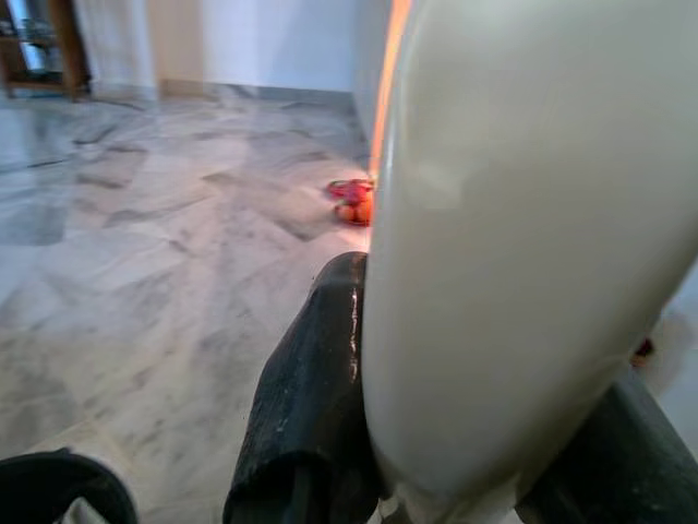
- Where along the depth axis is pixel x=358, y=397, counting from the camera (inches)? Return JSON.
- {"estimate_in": 2.6}
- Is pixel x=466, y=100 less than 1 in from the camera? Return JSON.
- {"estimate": false}
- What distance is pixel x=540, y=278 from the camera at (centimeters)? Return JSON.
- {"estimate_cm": 6.3}
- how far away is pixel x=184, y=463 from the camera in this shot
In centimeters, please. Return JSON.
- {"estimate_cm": 84.6}
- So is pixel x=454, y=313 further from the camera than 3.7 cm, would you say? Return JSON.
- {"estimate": true}
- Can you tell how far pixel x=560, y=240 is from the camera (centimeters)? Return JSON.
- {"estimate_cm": 6.1}
